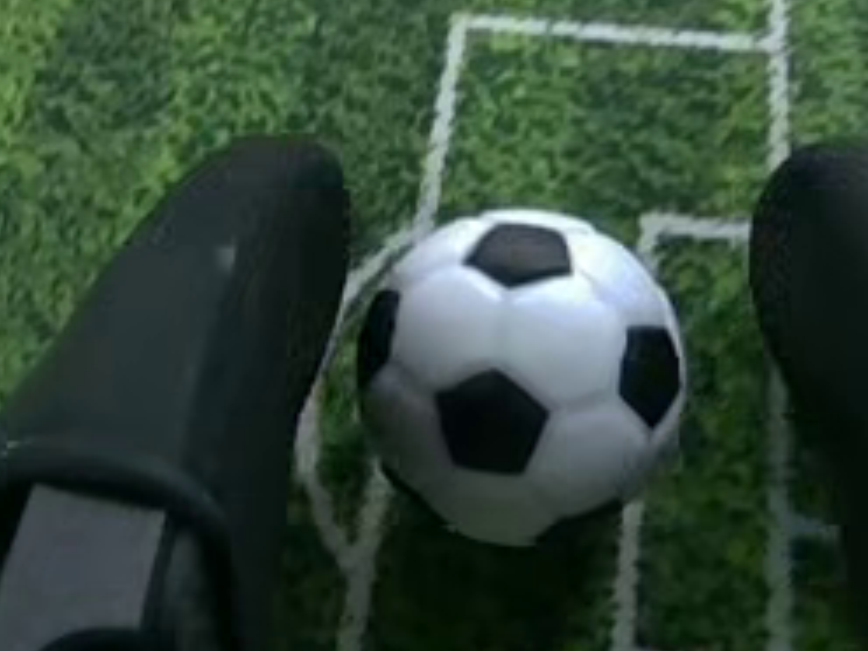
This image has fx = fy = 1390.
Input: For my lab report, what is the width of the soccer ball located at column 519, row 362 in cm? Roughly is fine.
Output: 2 cm
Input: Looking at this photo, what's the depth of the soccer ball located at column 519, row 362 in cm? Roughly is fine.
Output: 9 cm
